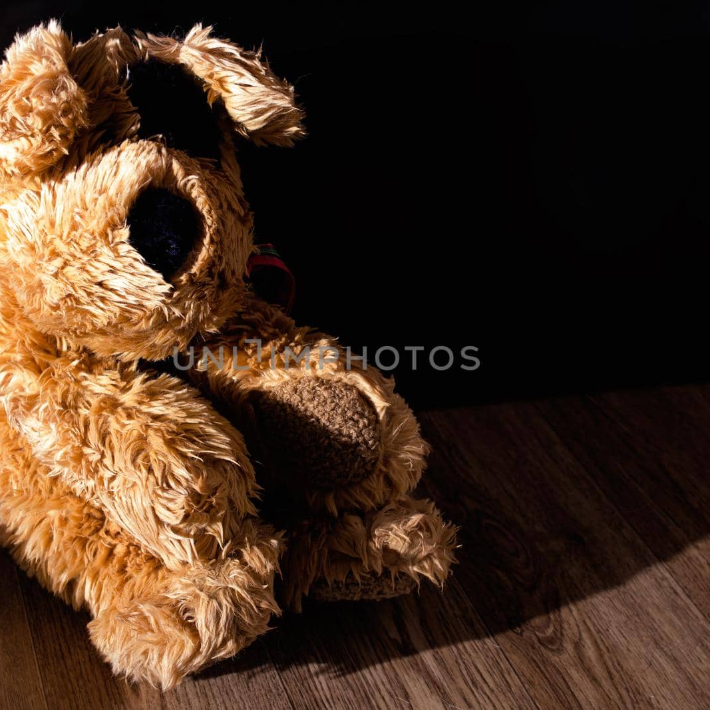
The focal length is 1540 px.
what depth is the plush toy dog at
Answer: 705 millimetres.
